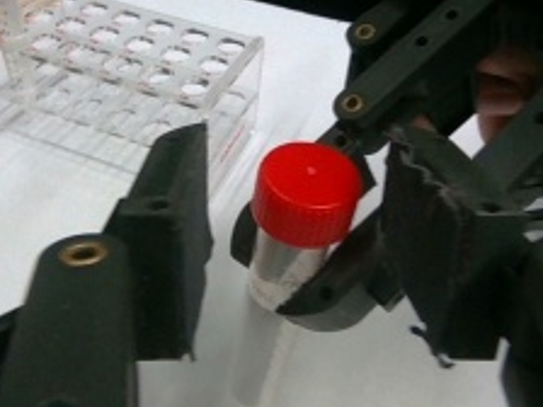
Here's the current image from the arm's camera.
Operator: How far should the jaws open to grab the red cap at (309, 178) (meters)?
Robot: 0.020 m
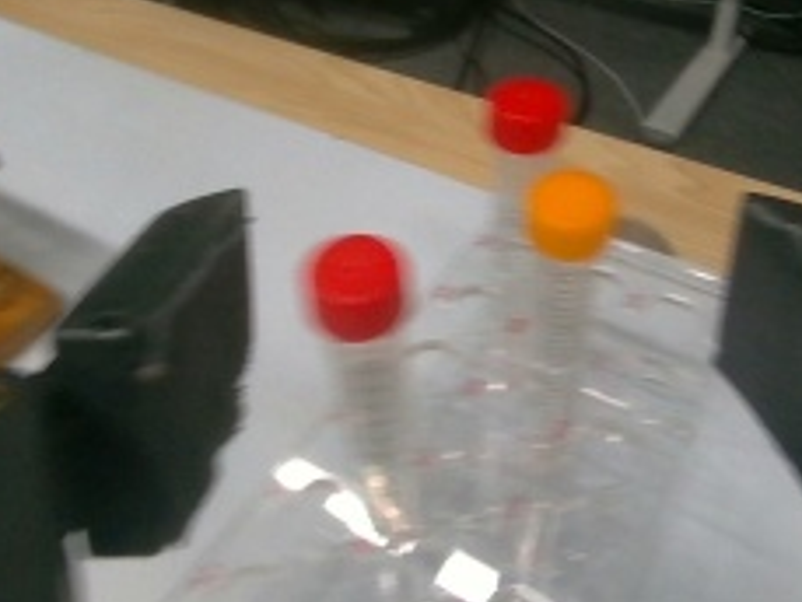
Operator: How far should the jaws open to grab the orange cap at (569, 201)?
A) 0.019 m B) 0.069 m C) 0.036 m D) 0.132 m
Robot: A) 0.019 m
